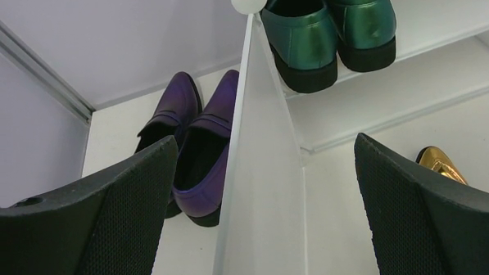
1. If sunlight bounced off a mirror at the gold loafer at pixel x=432, y=157 and landed on the purple shoe at pixel x=202, y=159, which way in the frame would the reflected light travel, right or left?
A. left
B. right
A.
2. If the picture were mirrored horizontally, on which side of the gold loafer at pixel x=432, y=157 would the purple shoe at pixel x=202, y=159 show up, right or left?
A. left
B. right
B.
